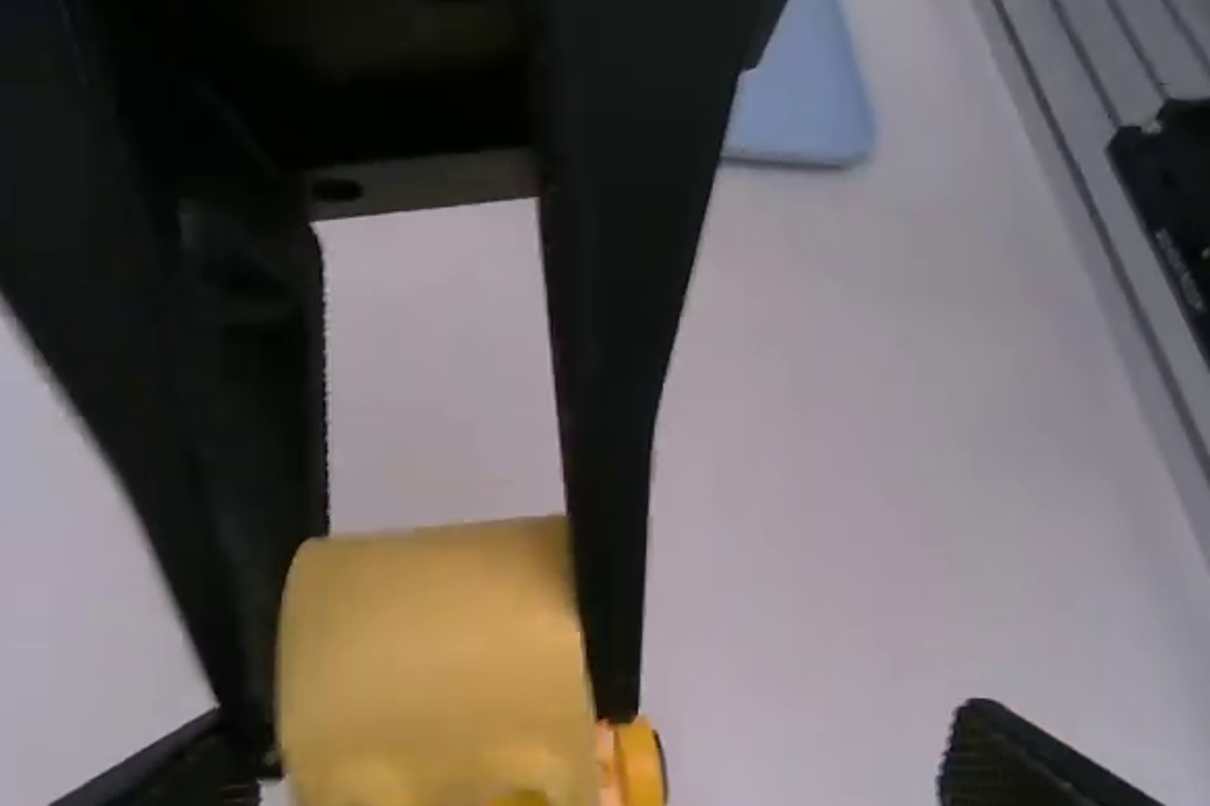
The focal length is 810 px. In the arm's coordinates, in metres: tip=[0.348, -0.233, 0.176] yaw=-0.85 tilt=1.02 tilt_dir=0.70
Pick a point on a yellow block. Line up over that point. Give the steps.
Yellow block: at (436, 680)
Going straight down, the gripper lands at: (602, 751)
Error right in the image ≈ -0.017 m
Error up in the image ≈ 0.003 m
Image right, in the arm's axes = (cos(yaw), sin(yaw)) = (cos(-0.85), sin(-0.85)) = (0.660, -0.751)
Image up, in the arm's axes = (-sin(yaw), cos(yaw)) = (0.751, 0.660)
Move = error right × image right + error up × image up = -0.017 × (0.660, -0.751) + 0.003 × (0.751, 0.660) = (-0.009, 0.015) m
Goal = tip + move = (0.348, -0.233) + (-0.009, 0.015) = (0.339, -0.218) m
Distance to move = √((-0.009)² + 0.015²) = 0.017 m
Lined up already (within 0.02 m)? 0.017 < 0.02, so yes
